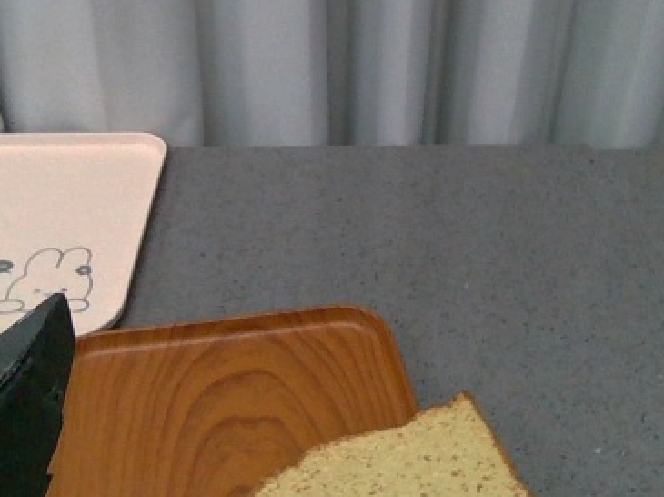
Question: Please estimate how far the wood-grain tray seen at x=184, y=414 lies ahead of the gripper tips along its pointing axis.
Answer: 22.0 cm

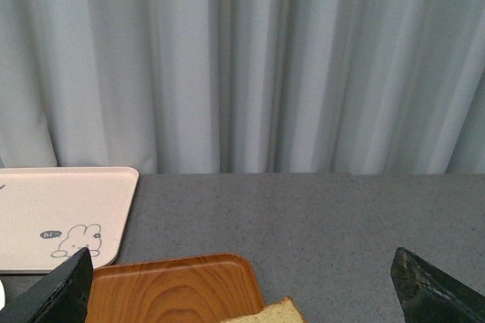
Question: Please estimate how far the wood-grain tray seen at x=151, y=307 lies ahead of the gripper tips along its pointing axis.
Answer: 22.2 cm

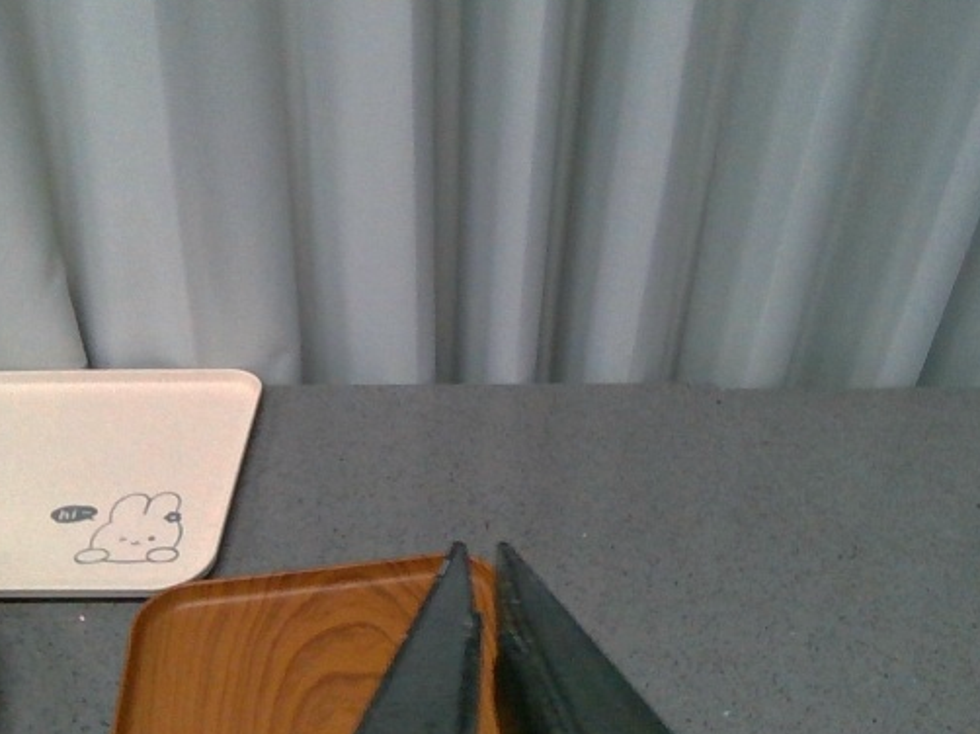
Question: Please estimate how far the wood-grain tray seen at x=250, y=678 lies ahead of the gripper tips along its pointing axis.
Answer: 21.4 cm

